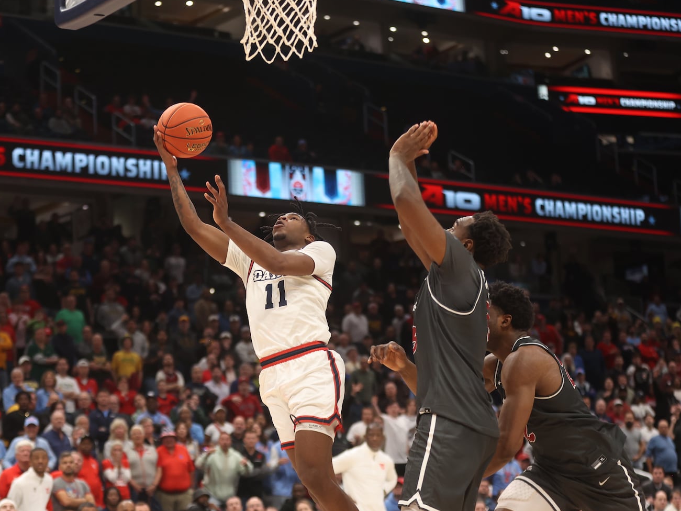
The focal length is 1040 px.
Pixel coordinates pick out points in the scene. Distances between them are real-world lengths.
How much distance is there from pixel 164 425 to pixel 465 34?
71.3 ft

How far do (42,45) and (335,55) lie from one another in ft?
25.3

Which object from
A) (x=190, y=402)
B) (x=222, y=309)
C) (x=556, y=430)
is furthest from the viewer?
(x=222, y=309)

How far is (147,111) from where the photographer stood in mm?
20794

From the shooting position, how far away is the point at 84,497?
1124cm

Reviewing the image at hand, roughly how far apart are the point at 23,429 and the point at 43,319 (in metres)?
3.07

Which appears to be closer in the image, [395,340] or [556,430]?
[556,430]

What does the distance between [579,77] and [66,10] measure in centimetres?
2573

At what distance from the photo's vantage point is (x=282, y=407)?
5.87 meters

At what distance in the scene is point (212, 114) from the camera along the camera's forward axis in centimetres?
2427

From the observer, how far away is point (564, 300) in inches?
920

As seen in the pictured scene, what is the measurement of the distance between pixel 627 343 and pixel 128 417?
11.7 metres

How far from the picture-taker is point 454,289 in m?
4.66

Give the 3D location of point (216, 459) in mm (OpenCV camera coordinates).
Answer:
(-1492, 2451, 12545)

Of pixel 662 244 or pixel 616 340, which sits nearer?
pixel 616 340

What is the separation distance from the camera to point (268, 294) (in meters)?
5.95

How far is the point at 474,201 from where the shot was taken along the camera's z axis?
2188cm

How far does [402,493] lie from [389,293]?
1614 cm

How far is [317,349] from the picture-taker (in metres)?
5.87

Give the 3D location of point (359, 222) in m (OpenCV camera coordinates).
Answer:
(0.49, -0.85, 26.99)

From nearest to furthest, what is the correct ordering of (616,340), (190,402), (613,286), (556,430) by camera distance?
(556,430) → (190,402) → (616,340) → (613,286)

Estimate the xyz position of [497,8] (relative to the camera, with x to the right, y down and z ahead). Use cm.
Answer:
(430, -677, 2869)

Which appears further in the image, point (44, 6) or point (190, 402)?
point (44, 6)
